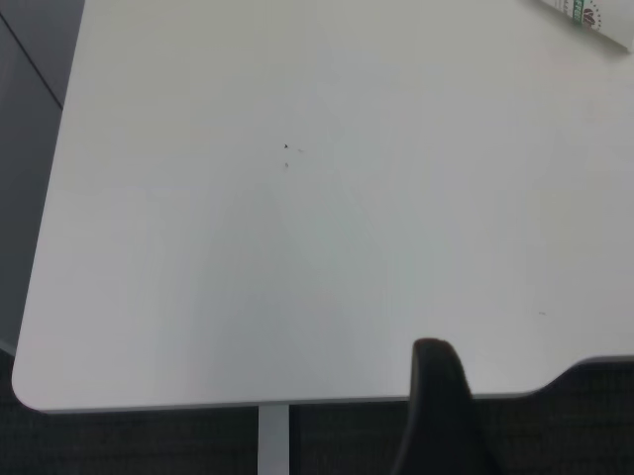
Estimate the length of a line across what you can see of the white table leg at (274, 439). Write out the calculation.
Physical span ≈ 6.0 cm
Opposite edges: (259, 439), (288, 439)
Apparent span = 288 - 259 = 29 px
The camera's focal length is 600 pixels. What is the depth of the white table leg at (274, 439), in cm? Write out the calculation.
Distance = focal length * physical span / apparent span = 600 * 6.0 / 29 = 124.1 cm
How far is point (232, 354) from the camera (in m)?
0.511
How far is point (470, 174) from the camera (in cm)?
57.2
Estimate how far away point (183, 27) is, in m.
0.671
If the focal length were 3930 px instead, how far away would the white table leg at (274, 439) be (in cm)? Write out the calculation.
Distance = focal length * physical span / apparent span = 3930 * 6.0 / 29 = 813.1 cm
